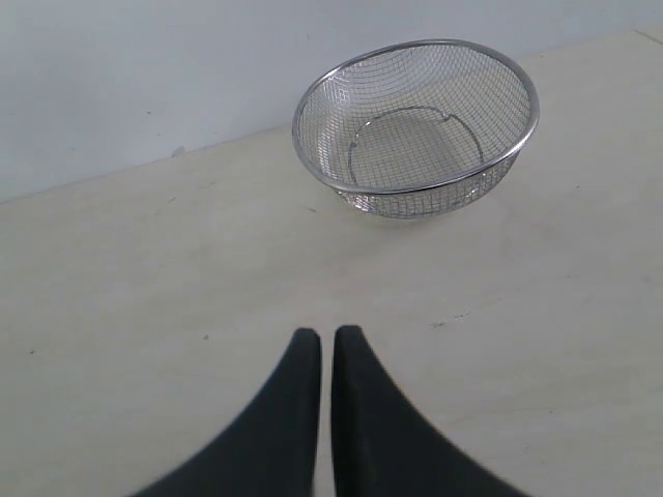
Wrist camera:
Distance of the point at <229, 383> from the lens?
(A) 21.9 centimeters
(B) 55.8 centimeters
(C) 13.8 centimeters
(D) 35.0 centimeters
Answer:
D
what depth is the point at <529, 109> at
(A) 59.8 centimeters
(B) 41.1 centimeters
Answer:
B
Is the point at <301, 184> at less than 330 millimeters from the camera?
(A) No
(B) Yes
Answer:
A
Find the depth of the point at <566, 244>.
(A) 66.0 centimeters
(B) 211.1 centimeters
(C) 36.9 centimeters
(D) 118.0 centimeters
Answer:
C
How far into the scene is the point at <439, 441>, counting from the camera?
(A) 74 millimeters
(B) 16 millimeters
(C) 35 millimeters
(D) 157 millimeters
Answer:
A
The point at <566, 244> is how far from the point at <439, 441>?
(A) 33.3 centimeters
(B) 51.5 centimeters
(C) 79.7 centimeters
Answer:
A
